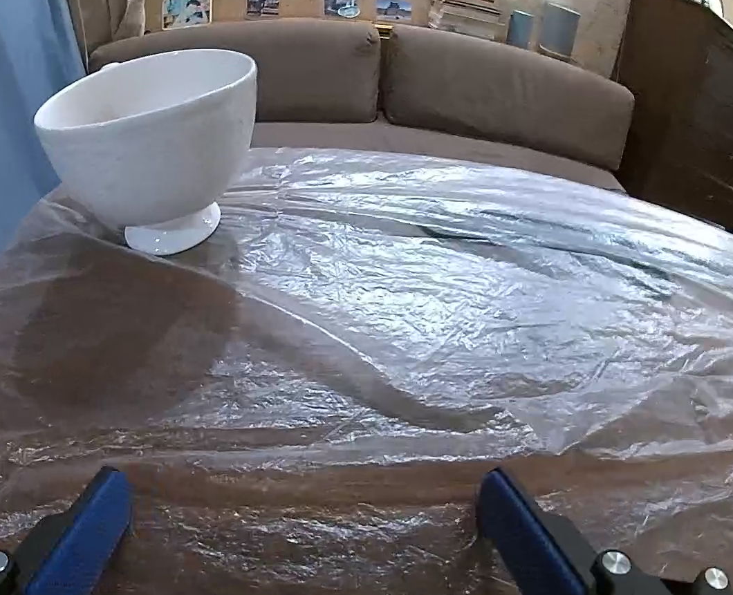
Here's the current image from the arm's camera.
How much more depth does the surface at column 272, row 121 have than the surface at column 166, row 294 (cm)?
110.9
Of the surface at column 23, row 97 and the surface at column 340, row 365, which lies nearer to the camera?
surface at column 340, row 365
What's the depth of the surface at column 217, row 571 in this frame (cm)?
8.3
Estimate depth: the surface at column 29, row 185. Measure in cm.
83.9
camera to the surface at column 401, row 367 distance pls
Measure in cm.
13.2
